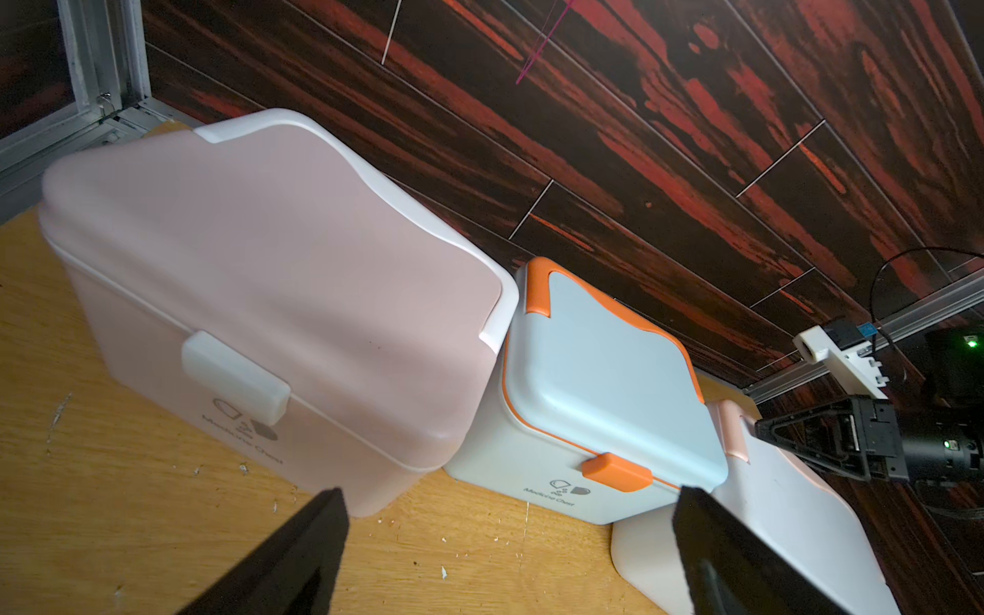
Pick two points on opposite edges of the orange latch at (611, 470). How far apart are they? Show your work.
Actual size: about 5.1 cm
Edge pixels: (586, 460), (649, 486)
Size in pixels = sqrt((649 - 586)^2 + (486 - 460)^2) = 68 px
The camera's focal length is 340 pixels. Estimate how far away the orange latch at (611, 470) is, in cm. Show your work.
Distance from the camera = focal length * actual size / size in pixels = 340 * 5.1 / 68 = 25.5 cm
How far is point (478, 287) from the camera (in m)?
0.244
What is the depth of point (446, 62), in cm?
35.8
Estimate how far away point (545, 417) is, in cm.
23.0
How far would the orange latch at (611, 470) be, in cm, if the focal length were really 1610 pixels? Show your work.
Distance from the camera = focal length * actual size / size in pixels = 1610 * 5.1 / 68 = 120.8 cm
